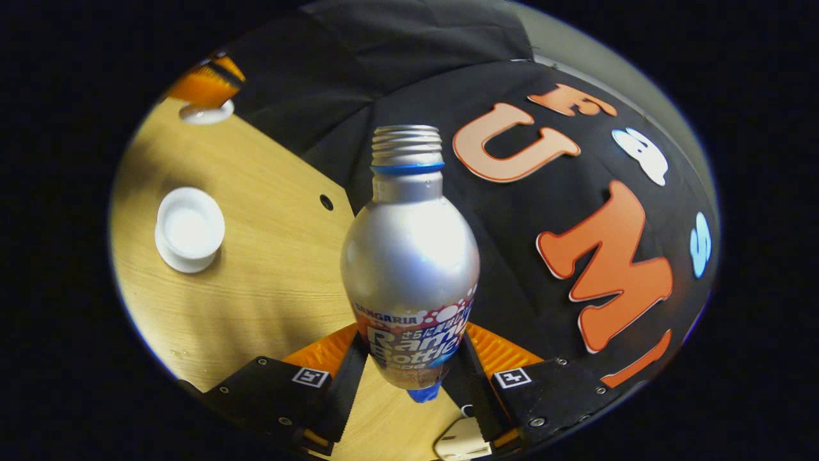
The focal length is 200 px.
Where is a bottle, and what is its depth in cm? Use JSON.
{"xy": [409, 256], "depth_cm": 7.2}
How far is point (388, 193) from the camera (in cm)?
7.7
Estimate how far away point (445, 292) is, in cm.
7.5
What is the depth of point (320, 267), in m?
0.36
